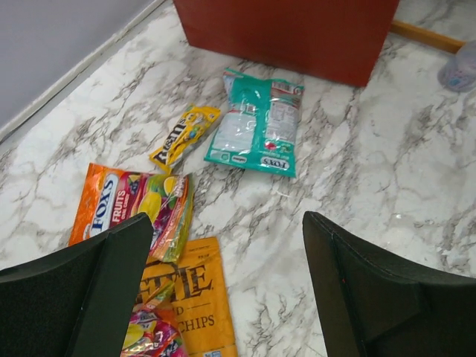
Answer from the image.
Relative to the end effector, the fruit packet at (116,193) falls on the left.
In the pointing direction, the distance still to close between the jaws and the teal plastic mint pouch at (255,135) is 10 inches.
Horizontally, the teal plastic mint pouch at (255,135) is offset from the gripper to the right.
Only counting the approach direction, the fruit packet at (116,193) is forward of the fingertip plane by 7 inches.
